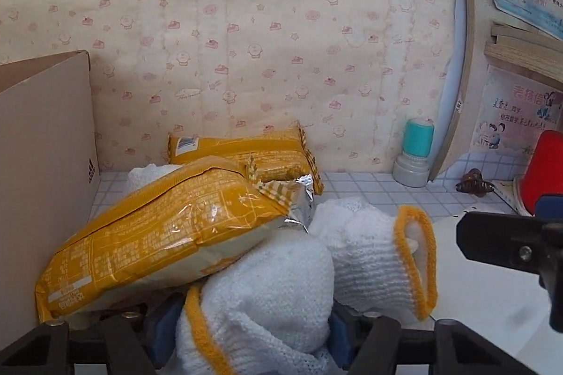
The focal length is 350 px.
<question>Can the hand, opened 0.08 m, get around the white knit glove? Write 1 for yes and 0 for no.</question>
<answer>1</answer>
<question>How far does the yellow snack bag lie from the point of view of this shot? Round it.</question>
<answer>About 0.13 m.</answer>
